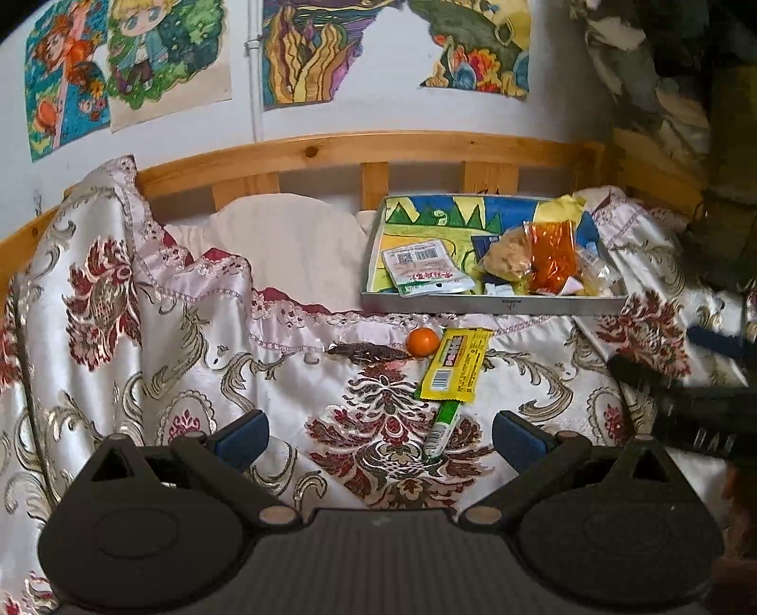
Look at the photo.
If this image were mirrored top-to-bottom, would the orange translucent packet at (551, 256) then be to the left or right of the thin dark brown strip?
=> right
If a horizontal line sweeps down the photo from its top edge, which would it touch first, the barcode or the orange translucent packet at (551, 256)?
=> the orange translucent packet
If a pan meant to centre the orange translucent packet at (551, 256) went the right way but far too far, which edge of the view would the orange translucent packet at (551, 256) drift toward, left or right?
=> left
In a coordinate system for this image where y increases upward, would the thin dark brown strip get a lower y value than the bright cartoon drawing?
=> yes
